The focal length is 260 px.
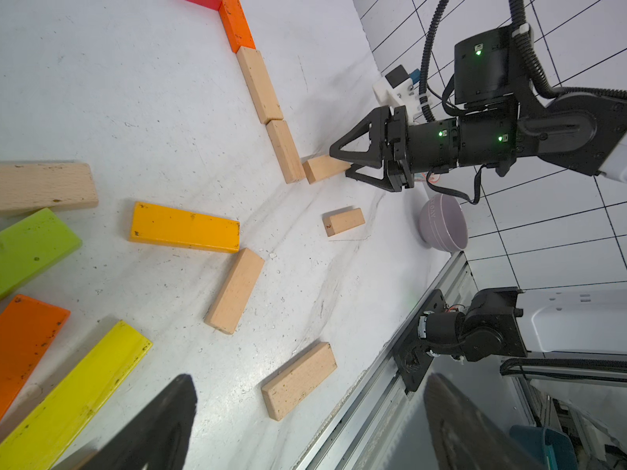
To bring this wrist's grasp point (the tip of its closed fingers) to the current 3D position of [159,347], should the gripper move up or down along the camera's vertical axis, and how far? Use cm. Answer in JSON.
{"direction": "down", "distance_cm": 3.3}

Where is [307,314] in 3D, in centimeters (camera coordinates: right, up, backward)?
(-0.7, -8.8, -31.3)

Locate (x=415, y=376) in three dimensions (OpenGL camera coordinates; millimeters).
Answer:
(155, -204, -411)

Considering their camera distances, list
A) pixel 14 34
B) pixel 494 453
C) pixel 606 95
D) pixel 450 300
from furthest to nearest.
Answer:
pixel 450 300 → pixel 606 95 → pixel 14 34 → pixel 494 453

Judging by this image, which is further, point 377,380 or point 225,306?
point 377,380

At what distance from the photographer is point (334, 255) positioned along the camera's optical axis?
368mm

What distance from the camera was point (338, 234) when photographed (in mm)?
383

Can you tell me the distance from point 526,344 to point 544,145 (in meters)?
0.23

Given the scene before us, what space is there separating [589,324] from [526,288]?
1.173 feet

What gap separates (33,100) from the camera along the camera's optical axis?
18.8 centimetres

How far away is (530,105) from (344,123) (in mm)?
263

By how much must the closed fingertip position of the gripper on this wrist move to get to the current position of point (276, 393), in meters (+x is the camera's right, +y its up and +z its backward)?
(-0.031, -0.090, -0.154)

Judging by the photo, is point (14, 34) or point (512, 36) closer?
point (14, 34)

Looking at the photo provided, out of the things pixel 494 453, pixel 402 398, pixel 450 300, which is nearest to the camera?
pixel 494 453

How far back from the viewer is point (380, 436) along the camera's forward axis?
1.136 ft

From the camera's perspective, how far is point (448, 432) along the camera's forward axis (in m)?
0.08

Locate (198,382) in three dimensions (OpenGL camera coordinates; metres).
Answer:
(-0.097, -0.117, -0.219)

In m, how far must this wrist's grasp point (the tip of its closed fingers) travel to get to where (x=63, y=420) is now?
0.17

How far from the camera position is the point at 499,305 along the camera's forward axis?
1.217 feet

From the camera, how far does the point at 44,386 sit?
0.524 feet

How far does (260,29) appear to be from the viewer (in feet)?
1.23

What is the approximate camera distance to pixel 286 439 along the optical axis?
0.26 meters

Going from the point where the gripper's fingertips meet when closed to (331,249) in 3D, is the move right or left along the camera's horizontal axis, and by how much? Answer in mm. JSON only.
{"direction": "right", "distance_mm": 29}

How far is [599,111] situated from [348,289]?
0.29 metres

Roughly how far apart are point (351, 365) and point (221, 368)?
17.5 centimetres

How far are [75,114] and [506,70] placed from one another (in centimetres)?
38.0

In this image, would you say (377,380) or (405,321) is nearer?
(377,380)
